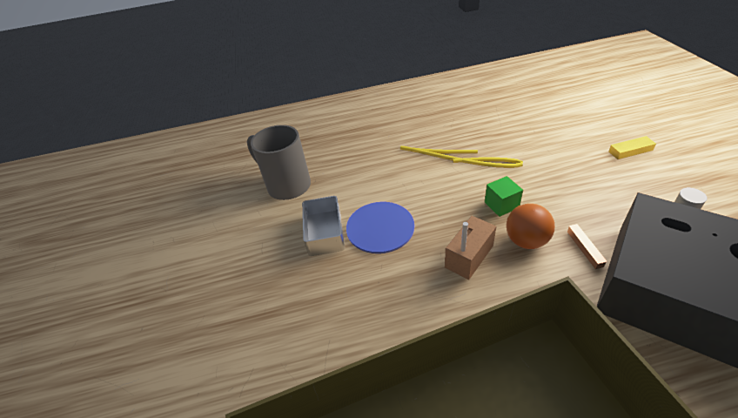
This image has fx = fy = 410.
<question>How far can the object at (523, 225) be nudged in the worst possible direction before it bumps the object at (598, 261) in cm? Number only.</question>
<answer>3.0</answer>
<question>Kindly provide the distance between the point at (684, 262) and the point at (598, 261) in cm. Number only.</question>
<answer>8.7</answer>
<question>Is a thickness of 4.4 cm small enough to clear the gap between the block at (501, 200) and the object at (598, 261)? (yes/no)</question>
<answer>Yes.</answer>
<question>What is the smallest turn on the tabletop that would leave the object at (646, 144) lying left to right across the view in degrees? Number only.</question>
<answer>14</answer>
